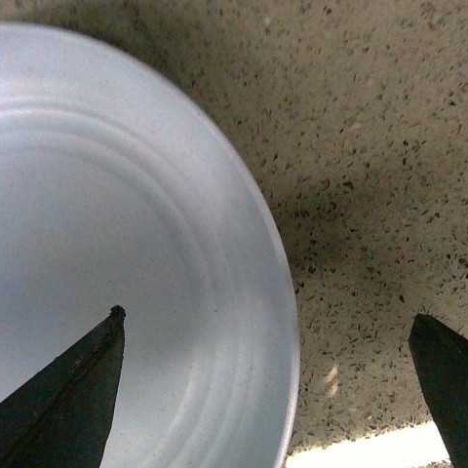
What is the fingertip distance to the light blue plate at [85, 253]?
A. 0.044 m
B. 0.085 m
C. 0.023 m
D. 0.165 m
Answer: B.
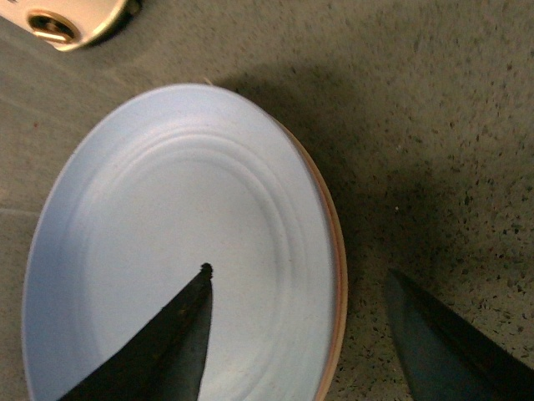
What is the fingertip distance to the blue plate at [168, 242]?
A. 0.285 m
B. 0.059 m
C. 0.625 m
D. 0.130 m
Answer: D.
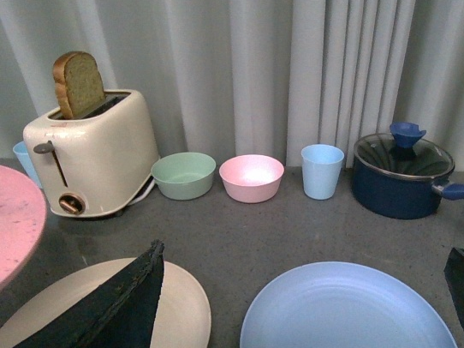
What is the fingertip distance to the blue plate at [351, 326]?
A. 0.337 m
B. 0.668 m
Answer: A.
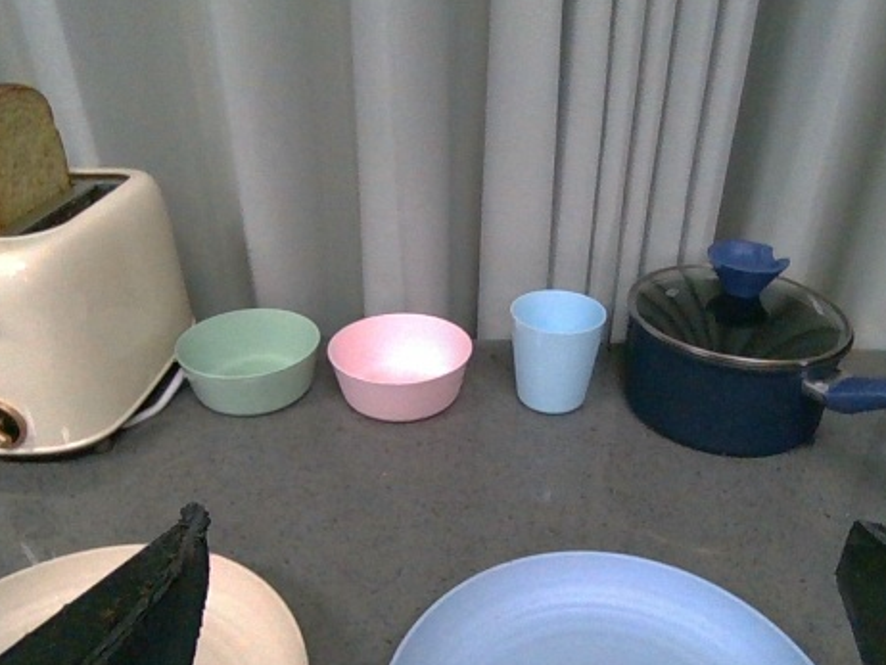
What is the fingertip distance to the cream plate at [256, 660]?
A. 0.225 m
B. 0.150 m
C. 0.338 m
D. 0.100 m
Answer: C.
